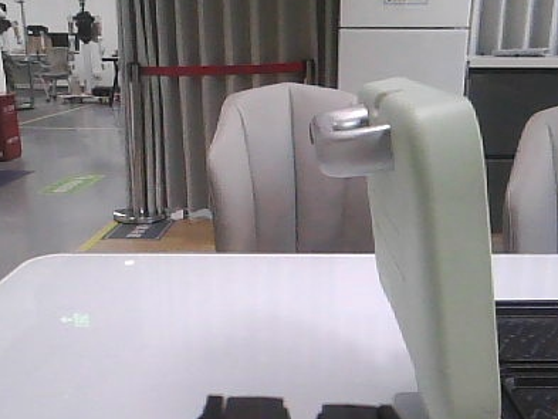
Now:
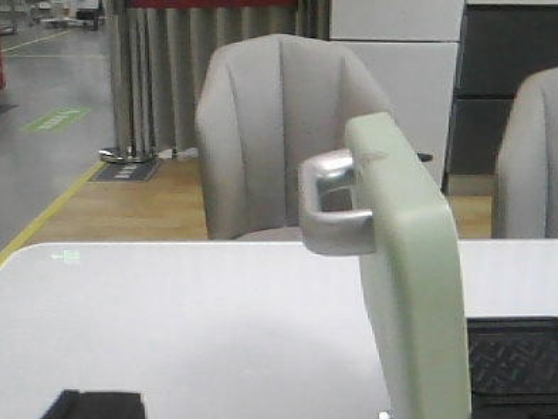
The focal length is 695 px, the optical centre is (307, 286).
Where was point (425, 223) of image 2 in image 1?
[446, 117]
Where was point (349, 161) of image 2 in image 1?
[364, 112]
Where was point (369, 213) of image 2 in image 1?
[387, 127]
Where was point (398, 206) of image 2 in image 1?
[417, 105]
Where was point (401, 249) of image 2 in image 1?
[421, 142]
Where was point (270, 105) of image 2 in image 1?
[280, 149]
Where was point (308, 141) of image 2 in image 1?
[318, 184]
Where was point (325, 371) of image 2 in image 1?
[338, 361]
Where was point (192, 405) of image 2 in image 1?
[201, 390]
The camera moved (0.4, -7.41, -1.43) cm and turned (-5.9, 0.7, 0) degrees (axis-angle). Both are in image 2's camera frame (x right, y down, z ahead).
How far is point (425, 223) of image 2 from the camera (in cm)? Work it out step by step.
Match in image 1: (446, 117)
Lens distortion: small
Corrected for the turn = (446, 117) rotated by (5.9, -0.7, 0) degrees = (441, 39)
Shift in y = 39 - 223 = -184 px
Pixels from centre = 39 - 286 = -247 px
Depth = (focal length * move down - pixels from centre * move ahead) / shift = (695 * (-7.41) - (-247) * (-1.43)) / (-184) = (-5149.95 - 353.21) / (-184) = -5503.16 / (-184) = 29.9 cm
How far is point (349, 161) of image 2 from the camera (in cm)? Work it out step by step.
Match in image 1: (364, 112)
Lens distortion: small
Corrected for the turn = (364, 112) rotated by (5.9, -0.7, 0) degrees = (357, 34)
Shift in y = 34 - 161 = -127 px
Pixels from centre = 34 - 286 = -252 px
Depth = (focal length * move down - pixels from centre * move ahead) / shift = (695 * (-7.41) - (-252) * (-1.43)) / (-127) = (-5149.95 - 360.36) / (-127) = -5510.31 / (-127) = 43.4 cm
